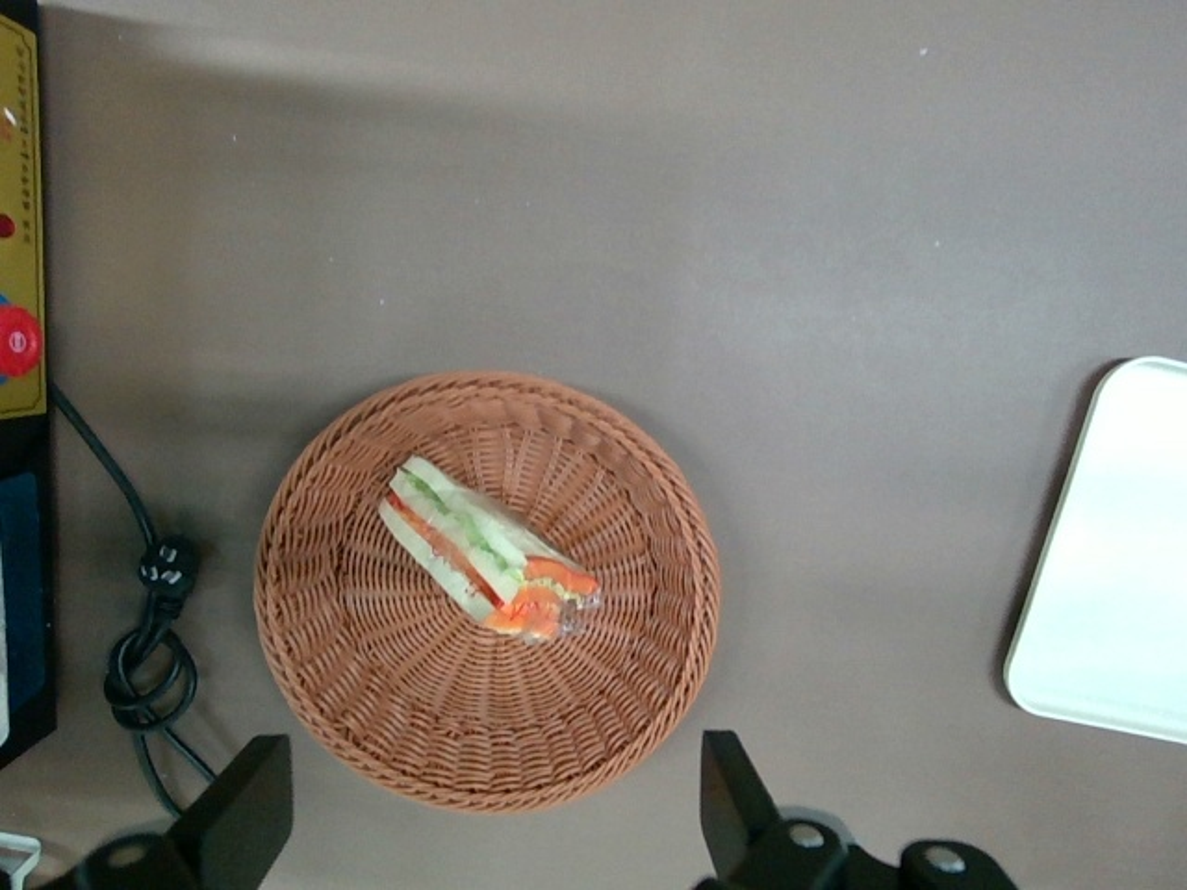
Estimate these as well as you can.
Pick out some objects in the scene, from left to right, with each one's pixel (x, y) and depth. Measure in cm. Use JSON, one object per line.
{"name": "brown wicker basket", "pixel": [425, 703], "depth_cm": 50.9}
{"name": "wrapped sandwich", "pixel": [510, 581], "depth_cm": 38.0}
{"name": "white rectangular tray", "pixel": [1100, 640], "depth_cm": 52.2}

